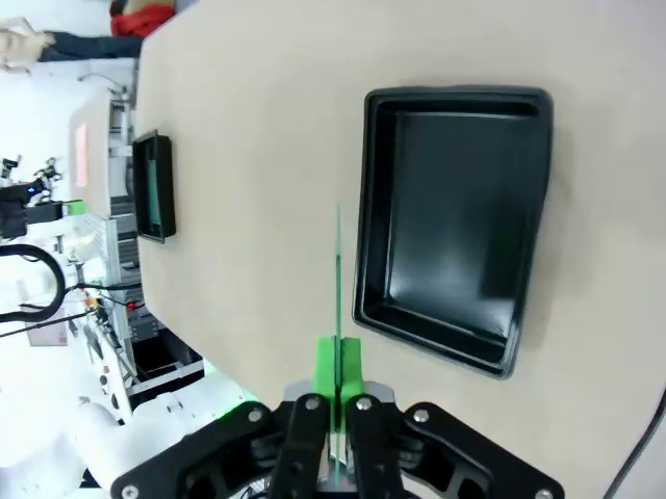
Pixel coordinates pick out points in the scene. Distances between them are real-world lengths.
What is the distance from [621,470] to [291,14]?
0.527 metres

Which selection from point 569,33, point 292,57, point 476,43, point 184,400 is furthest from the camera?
point 184,400

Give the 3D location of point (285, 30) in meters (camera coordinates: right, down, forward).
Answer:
(-0.051, -0.248, 0.350)

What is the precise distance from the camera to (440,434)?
9.1 centimetres

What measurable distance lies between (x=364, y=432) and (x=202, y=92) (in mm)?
518

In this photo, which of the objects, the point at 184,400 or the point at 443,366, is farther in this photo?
the point at 184,400

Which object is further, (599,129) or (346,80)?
(346,80)

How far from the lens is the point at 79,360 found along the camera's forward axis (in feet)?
8.199

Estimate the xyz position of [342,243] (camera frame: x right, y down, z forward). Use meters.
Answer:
(0.010, -0.014, 0.348)

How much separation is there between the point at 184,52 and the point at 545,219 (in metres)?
0.562

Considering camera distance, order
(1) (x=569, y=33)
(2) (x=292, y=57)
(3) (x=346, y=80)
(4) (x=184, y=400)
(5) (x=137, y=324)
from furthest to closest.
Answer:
1. (5) (x=137, y=324)
2. (4) (x=184, y=400)
3. (2) (x=292, y=57)
4. (3) (x=346, y=80)
5. (1) (x=569, y=33)

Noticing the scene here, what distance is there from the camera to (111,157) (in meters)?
1.345

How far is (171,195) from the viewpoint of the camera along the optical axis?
22.35 inches

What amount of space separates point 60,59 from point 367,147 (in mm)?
2847

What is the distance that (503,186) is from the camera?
0.237m

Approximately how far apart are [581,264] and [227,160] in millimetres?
408

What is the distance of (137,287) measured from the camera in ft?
5.331

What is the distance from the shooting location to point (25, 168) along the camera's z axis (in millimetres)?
2159

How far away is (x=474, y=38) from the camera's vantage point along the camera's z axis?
227 millimetres

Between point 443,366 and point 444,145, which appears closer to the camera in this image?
point 444,145

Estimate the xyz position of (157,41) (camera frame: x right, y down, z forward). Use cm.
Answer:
(-33.3, -41.5, 56.7)

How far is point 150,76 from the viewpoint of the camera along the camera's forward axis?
1.969 ft

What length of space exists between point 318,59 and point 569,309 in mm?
309
